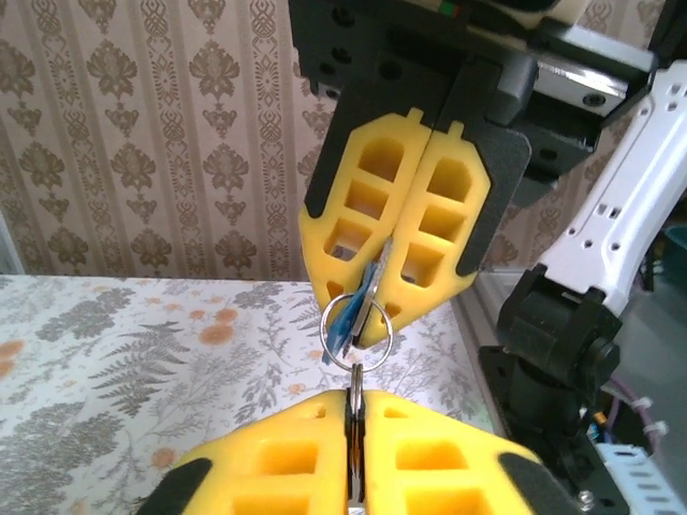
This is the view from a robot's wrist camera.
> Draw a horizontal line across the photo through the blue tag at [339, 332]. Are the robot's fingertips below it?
Yes.
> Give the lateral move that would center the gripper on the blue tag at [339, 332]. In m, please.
0.004 metres left.
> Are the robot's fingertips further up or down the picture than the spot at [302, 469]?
Up.
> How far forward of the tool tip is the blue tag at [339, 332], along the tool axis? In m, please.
Roughly 0.022 metres.
